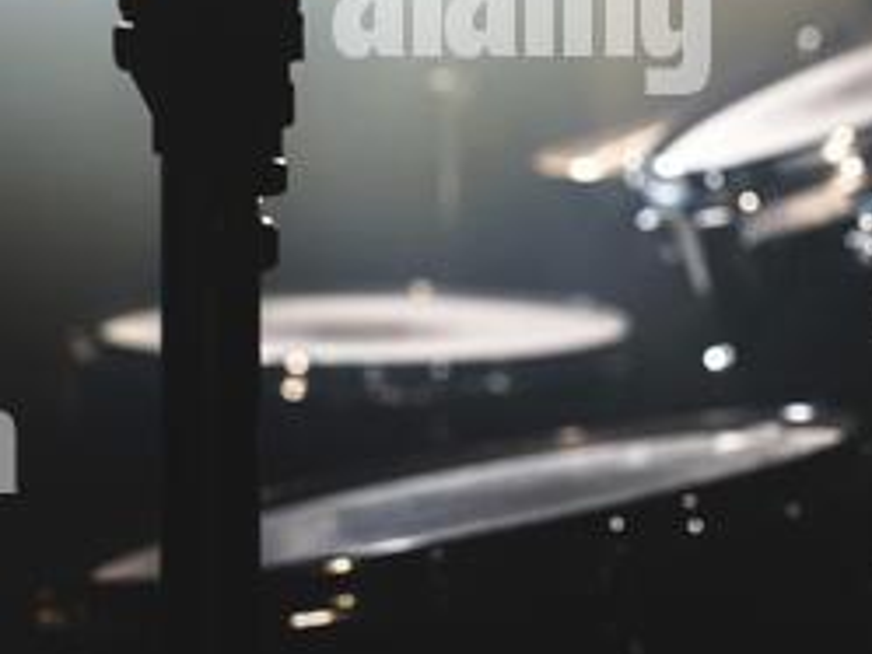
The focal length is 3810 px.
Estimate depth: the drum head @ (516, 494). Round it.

198 centimetres.

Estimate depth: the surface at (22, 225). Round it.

289 centimetres.

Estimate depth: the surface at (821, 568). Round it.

195 centimetres.

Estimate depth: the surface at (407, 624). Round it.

181 centimetres.

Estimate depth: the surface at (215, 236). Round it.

154 centimetres.

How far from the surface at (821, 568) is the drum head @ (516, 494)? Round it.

16 centimetres.

